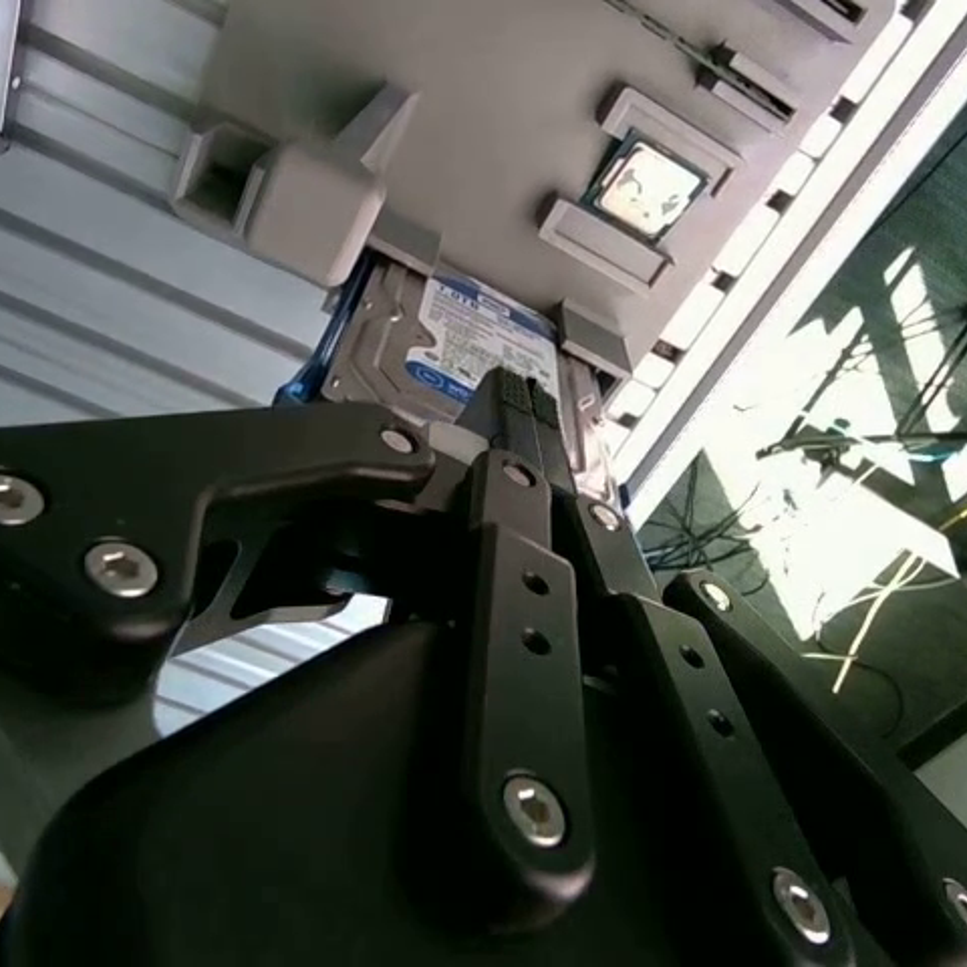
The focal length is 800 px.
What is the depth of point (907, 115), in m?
0.316
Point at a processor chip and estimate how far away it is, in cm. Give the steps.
Location: (647, 190)
Edges: (611, 168), (683, 212)
Size in the image = √((683 - 611)² + (212 - 168)²) = 84 px
Physical size ≈ 3.5 cm
Depth = focal length · physical size / size in the image = 800 · 3.5 / 84 = 33.3 cm
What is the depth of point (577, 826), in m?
0.065
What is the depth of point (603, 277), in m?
0.350
